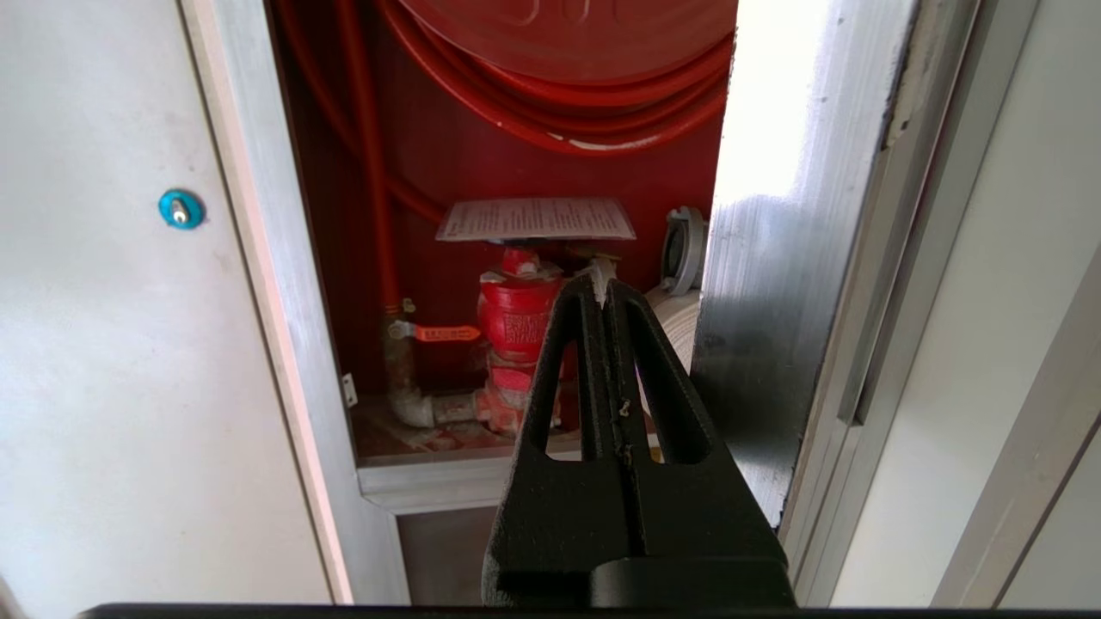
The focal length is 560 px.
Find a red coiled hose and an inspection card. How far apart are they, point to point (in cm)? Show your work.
Red coiled hose: pixel (585, 94), depth ≈ 51.5 cm
Inspection card: pixel (535, 219), depth ≈ 59.5 cm
Difference in the image plane ≈ 11.4 cm
Depth difference = 59.5 - 51.5 = 8.0 cm
Straight-line distance = √(difference in the image plane² + depth difference²) = √(11.4² + 8.0²) = 13.9 cm
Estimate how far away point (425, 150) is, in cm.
64.7
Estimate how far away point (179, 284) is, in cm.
74.3
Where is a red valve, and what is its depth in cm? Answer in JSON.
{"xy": [517, 309], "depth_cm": 62.6}
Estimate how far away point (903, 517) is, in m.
0.66
